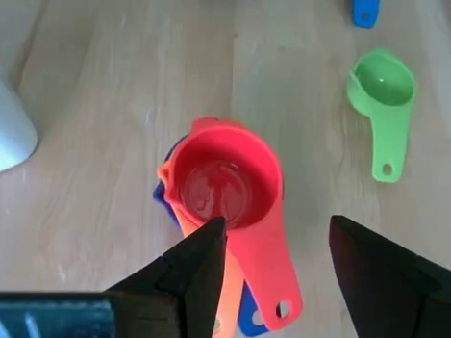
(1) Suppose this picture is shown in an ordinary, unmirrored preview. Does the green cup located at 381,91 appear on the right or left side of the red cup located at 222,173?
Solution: right
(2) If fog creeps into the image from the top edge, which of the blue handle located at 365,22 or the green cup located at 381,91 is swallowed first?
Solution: the blue handle
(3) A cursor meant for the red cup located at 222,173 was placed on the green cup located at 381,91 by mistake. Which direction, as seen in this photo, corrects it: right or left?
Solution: left
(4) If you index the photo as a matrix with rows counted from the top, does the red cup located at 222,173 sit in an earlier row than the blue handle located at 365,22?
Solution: no
